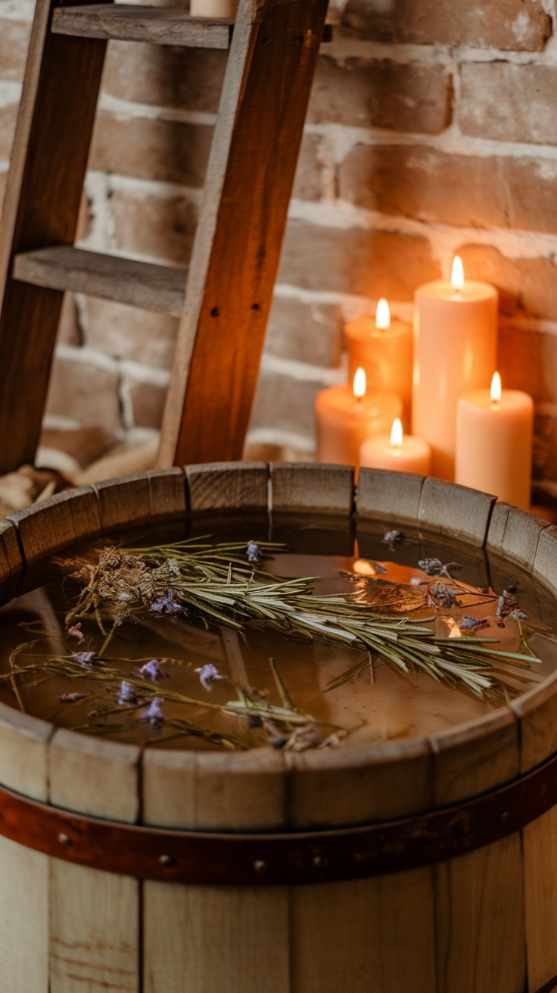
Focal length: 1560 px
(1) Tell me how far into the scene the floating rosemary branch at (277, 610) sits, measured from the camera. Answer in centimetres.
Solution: 109.0
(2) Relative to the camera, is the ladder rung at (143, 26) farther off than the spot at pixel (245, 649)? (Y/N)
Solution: Y
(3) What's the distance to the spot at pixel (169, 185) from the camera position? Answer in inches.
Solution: 60.6
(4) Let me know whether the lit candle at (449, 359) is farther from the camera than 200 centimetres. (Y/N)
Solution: N
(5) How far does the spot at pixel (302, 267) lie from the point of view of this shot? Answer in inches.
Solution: 59.2
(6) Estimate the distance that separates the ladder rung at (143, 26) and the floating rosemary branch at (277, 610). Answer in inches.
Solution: 20.8
